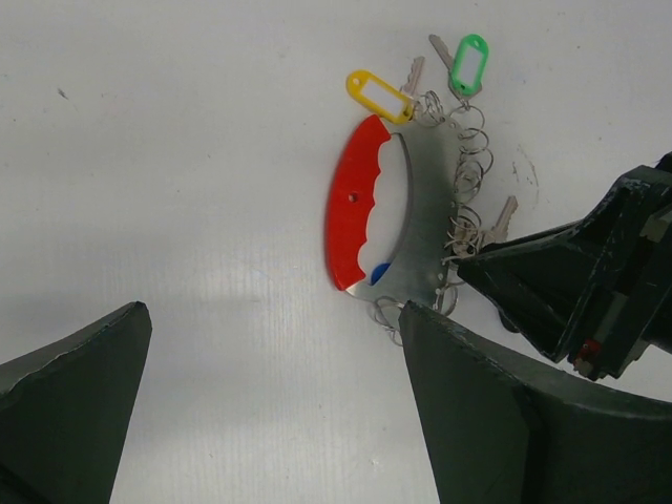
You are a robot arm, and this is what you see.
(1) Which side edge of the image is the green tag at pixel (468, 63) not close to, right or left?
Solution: Left
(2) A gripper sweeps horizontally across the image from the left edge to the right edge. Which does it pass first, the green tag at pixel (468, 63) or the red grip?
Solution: The red grip
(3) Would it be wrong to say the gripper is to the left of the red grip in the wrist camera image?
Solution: No
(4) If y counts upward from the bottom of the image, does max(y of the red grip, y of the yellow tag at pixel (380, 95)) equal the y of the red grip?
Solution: No
